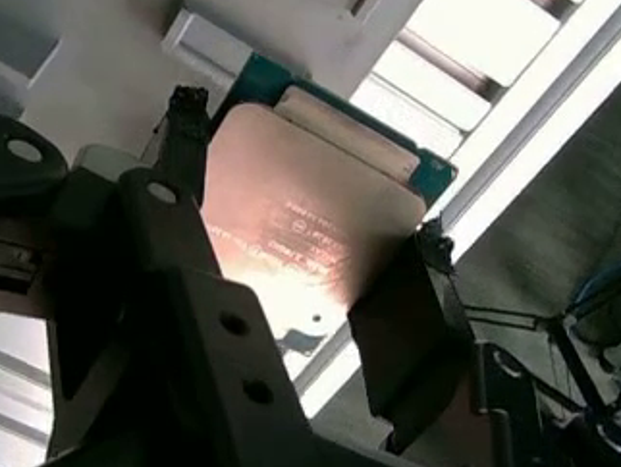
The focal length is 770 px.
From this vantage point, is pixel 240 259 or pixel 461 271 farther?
pixel 461 271

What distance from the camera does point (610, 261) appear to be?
1.400 meters

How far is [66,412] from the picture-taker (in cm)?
9.7

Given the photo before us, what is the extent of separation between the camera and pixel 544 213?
4.419ft

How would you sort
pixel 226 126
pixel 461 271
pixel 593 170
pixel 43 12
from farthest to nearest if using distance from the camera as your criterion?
pixel 461 271, pixel 593 170, pixel 43 12, pixel 226 126

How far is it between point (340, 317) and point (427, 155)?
0.037 metres

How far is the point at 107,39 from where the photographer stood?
11.32 inches

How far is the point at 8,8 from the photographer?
0.279 m

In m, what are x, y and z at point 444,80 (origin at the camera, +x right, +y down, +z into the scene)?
(0.052, -0.061, 0.312)

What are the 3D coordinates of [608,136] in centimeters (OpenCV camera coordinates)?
(47.3, -15.5, 127.2)

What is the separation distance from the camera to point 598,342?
4.713ft

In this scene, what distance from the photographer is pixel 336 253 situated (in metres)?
0.148

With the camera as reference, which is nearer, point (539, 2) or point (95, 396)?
point (95, 396)

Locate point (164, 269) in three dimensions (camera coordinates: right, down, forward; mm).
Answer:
(-17, 4, 89)

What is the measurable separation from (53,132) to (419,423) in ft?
0.759

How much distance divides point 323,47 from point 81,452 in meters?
0.242

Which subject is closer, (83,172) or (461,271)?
(83,172)

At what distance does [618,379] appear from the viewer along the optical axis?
1.461m

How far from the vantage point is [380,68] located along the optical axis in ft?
1.008

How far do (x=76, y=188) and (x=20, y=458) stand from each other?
1.150ft

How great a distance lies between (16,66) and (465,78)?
0.172m

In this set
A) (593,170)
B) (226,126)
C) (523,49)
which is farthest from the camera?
(593,170)

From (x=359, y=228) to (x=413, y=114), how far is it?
0.183 meters
